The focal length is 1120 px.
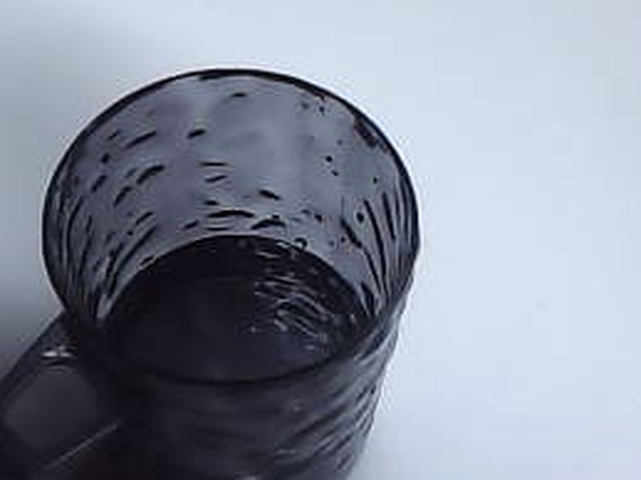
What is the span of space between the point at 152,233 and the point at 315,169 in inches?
1.73

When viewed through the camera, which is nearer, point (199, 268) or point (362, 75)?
point (199, 268)

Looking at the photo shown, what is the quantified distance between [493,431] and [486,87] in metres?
0.12

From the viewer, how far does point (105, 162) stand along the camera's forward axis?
0.784 feet

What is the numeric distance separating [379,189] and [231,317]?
6.5cm

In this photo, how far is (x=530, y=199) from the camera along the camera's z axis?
0.35m

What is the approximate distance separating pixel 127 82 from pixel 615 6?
16.9 centimetres

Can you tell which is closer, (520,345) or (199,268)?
(199,268)

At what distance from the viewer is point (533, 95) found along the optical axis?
0.37 metres

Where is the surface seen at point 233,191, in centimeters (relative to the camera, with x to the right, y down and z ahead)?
(-2.1, -1.2, 27.3)

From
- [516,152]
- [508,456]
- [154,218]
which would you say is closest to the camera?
[154,218]

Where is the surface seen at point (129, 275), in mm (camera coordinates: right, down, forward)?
(-47, 9, 274)

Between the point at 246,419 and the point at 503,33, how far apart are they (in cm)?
20.7

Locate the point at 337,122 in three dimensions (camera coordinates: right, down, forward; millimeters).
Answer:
(4, -25, 243)

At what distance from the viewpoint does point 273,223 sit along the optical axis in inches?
11.09

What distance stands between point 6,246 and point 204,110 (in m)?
0.11

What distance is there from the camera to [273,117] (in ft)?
0.82

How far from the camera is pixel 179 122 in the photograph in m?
0.25

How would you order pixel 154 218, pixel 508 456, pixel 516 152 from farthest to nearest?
pixel 516 152 → pixel 508 456 → pixel 154 218

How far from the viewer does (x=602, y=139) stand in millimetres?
360

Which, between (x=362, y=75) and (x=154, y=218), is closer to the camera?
(x=154, y=218)

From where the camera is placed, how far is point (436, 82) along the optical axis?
369 millimetres

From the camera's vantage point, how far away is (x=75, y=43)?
37.0 centimetres
